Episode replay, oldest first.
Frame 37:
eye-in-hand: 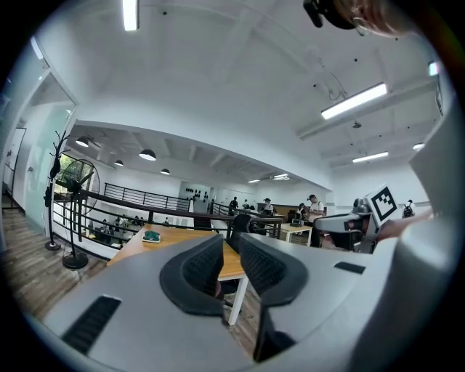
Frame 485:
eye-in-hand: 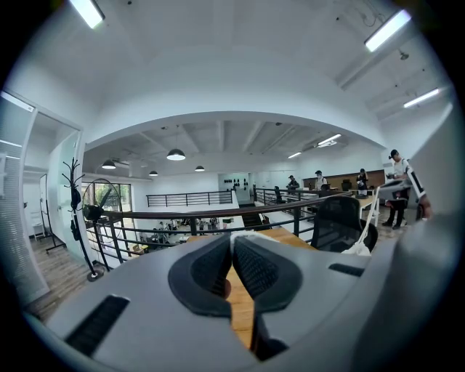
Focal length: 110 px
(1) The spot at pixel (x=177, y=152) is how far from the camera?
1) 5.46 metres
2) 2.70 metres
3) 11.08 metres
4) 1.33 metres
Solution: 2
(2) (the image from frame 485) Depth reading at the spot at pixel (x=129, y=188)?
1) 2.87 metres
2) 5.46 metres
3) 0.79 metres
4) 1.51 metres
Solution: 2
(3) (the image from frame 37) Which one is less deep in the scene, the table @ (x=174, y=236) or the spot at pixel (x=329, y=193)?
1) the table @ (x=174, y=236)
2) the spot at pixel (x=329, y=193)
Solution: 1
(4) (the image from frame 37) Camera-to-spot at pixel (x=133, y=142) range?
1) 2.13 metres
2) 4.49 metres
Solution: 2
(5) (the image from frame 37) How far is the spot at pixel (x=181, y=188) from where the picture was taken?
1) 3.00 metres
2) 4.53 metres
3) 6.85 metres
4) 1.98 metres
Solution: 3
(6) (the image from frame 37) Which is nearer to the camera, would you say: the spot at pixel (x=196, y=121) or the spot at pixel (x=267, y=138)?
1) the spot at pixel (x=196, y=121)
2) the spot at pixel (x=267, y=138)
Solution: 1
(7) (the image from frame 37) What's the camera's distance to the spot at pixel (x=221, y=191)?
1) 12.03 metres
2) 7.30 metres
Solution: 2
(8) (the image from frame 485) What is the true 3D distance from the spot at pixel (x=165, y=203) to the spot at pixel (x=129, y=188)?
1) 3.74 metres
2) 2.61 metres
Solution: 2
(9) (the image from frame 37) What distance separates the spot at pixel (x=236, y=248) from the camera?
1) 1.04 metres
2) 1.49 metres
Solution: 1
